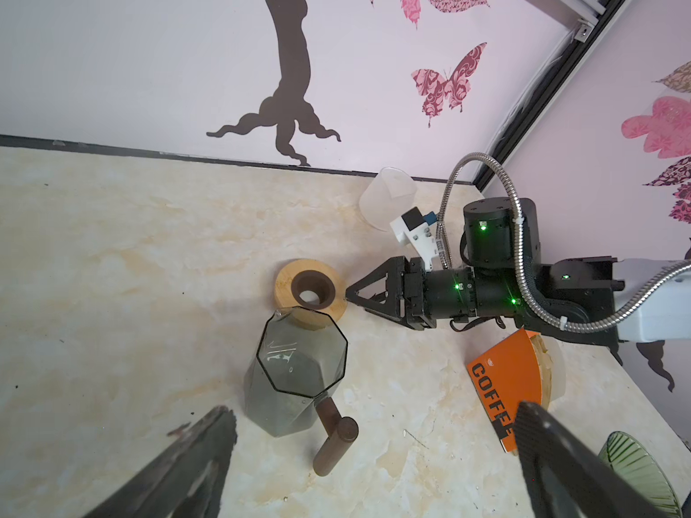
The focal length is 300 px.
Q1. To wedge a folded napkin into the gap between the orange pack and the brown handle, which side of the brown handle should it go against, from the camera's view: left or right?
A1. right

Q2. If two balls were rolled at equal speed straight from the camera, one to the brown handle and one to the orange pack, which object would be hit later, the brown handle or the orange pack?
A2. the orange pack

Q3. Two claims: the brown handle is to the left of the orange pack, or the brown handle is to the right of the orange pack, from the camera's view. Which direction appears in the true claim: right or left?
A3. left

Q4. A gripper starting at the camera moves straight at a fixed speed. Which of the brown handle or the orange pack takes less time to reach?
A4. the brown handle

